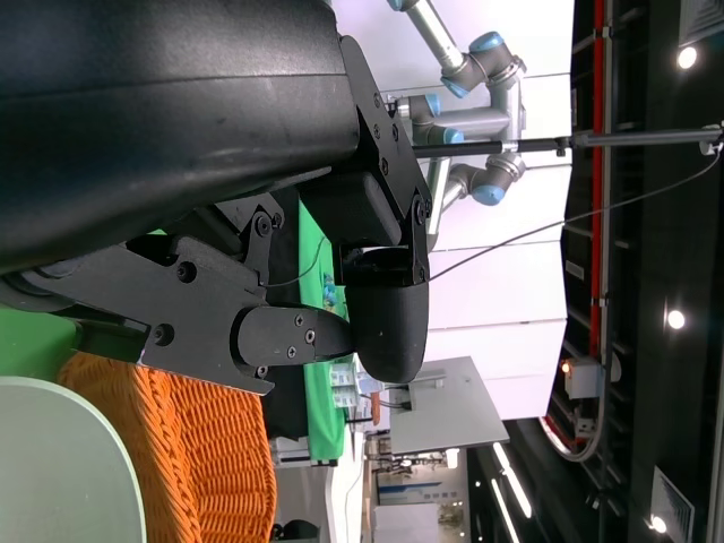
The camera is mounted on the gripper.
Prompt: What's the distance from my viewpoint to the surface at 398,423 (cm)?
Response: 146.6 centimeters or so.

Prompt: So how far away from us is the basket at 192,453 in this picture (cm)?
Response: The camera is 46.3 centimeters from the basket at 192,453.

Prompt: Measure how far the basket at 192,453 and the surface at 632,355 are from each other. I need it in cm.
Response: roughly 487.7 centimeters

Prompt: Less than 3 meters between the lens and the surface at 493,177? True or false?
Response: True.

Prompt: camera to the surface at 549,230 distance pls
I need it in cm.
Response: That's 210.7 centimeters.

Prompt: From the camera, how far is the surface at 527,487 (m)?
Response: Somewhere near 5.506 meters.

